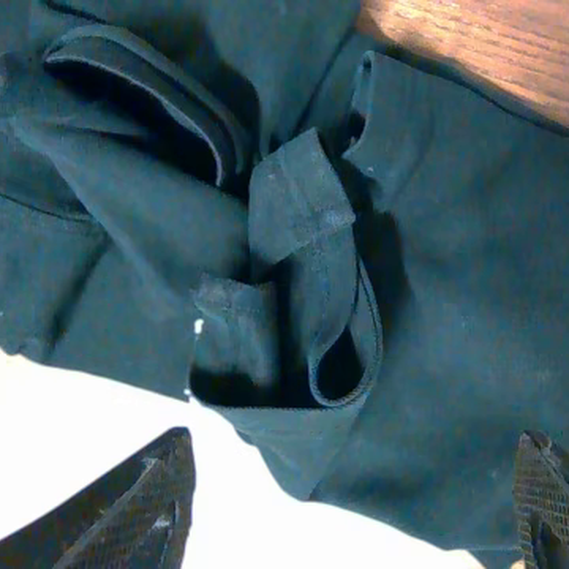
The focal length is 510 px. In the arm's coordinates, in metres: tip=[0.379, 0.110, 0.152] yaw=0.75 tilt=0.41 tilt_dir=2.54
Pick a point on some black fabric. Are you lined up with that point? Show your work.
Black fabric: at (260, 222)
Where the gripper would land: (386, 347)
Gap right in the picture ≈ -0.049 m
Gap up in the picture ≈ 0.056 m
Picture right, in the arm's axes = (cos(yaw), sin(yaw)) = (cos(0.75), sin(0.75)) = (0.732, 0.682)
Picture up, in the arm's axes = (-sin(yaw), cos(yaw)) = (-0.682, 0.732)
Move = gap right * picture right + gap up * picture up = -0.049 * (0.732, 0.682) + 0.056 * (-0.682, 0.732) = (-0.074, 0.008) m
New position = tip + move = (0.379, 0.110) + (-0.074, 0.008) = (0.305, 0.118) m
Length of the move = sqrt((-0.074)^2 + 0.008^2) = 0.074 m
Lined up (within 0.02 m)? 0.074 >= 0.02, so no
